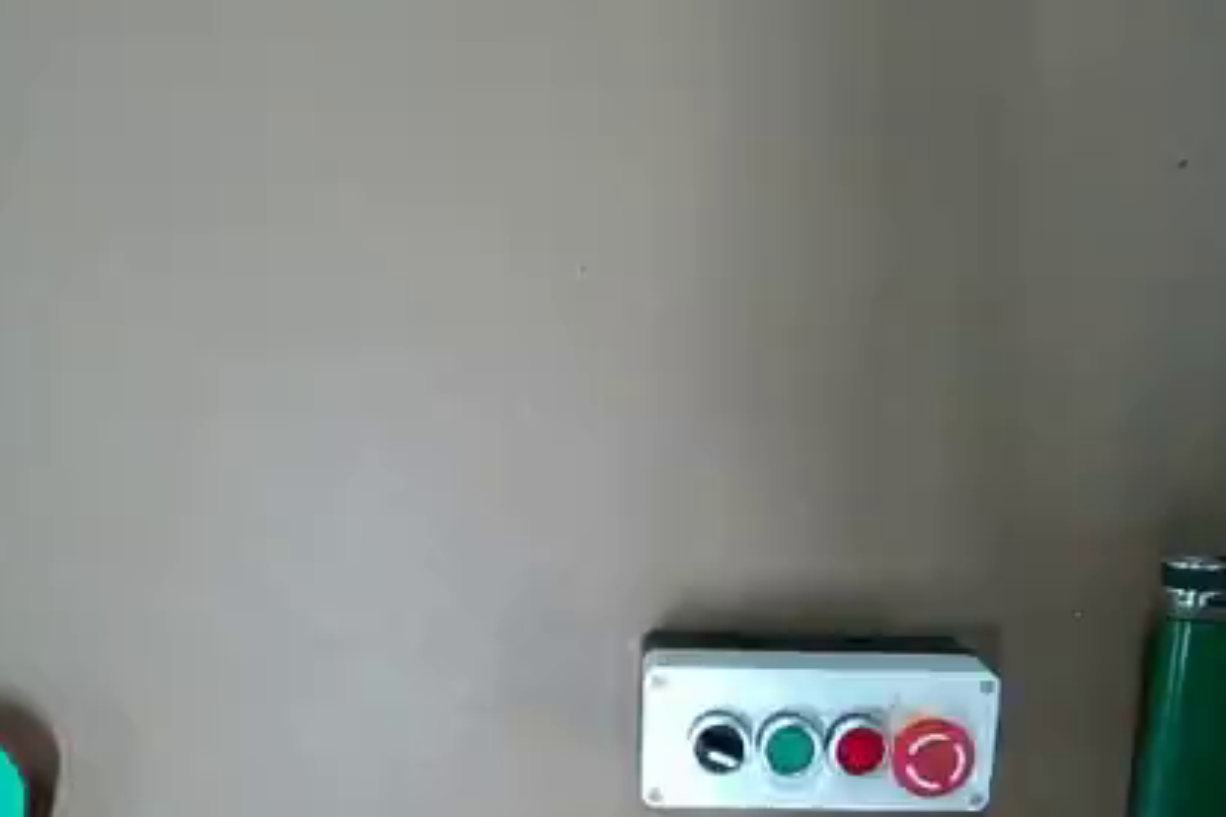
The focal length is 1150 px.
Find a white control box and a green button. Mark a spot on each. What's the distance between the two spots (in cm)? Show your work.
White control box: pixel (889, 732), depth ≈ 54.8 cm
Green button: pixel (786, 747), depth ≈ 54.4 cm
Gap across the image ≈ 5.1 cm
Depth gap = 54.8 - 54.4 = 0.4 cm
Total distance = sqrt(gap across the image^2 + depth gap^2) = sqrt(5.1^2 + 0.4^2) = 5.1 cm
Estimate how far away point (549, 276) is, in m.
0.574
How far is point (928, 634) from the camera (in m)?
0.611
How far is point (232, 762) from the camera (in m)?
0.631
